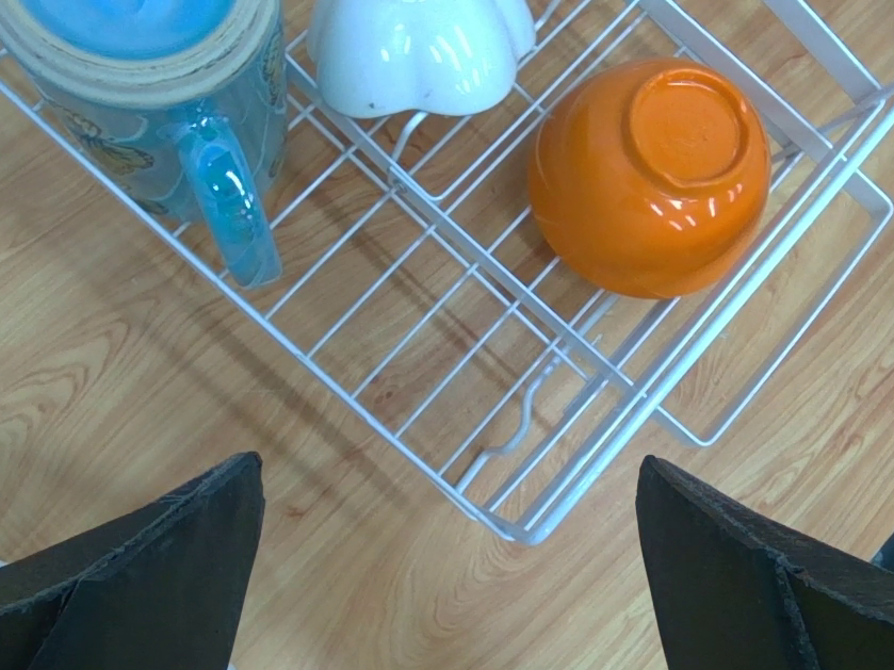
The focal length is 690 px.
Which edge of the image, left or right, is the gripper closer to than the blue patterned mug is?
Right.
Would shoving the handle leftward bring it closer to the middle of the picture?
No.
